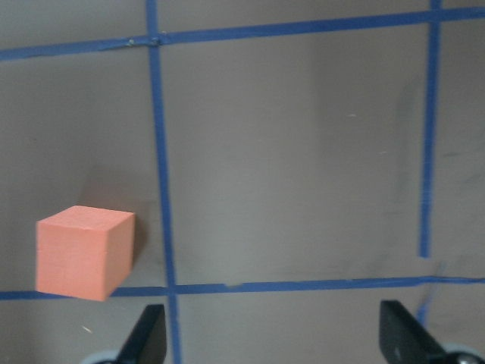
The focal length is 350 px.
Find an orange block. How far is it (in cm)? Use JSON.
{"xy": [85, 243], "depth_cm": 28.4}
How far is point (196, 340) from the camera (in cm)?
36.1
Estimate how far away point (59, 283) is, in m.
0.291
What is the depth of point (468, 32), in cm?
29.7
